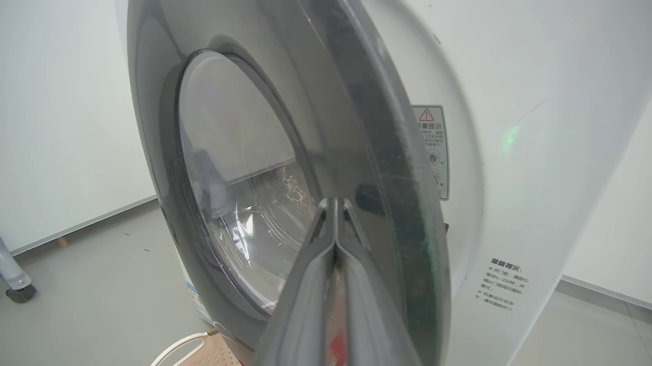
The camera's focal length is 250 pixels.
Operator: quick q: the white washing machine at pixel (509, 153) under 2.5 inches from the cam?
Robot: no
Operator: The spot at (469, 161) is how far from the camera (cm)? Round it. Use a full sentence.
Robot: The spot at (469, 161) appears at a camera distance of 17 centimetres.
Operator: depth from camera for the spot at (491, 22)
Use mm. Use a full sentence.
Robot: The camera sees the spot at (491, 22) at a depth of 129 millimetres.
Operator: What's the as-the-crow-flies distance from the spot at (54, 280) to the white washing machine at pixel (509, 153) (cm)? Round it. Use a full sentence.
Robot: The real-world distance between the spot at (54, 280) and the white washing machine at pixel (509, 153) is approximately 106 centimetres.
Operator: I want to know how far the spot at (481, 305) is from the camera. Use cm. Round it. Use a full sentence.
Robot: From where the picture was taken, the spot at (481, 305) is about 19 centimetres away.
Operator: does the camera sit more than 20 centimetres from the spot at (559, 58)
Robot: no
